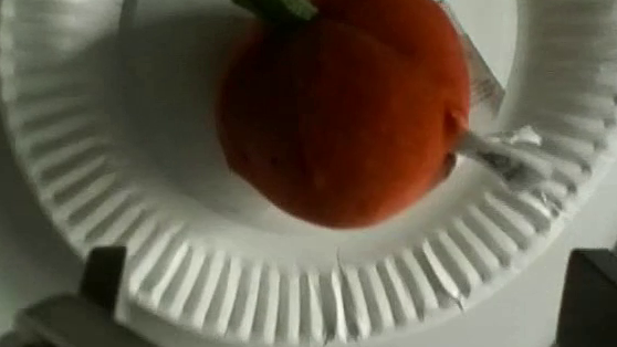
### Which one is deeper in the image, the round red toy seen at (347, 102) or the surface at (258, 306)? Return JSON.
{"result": "surface at (258, 306)"}

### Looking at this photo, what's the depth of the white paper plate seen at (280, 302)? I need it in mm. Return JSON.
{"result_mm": 311}

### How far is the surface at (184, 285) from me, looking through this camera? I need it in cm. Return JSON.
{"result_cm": 29.5}

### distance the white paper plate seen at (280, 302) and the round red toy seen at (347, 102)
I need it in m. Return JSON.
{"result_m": 0.116}

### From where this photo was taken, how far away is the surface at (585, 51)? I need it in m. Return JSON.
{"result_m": 0.306}

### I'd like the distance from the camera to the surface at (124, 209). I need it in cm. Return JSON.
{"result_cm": 28.3}

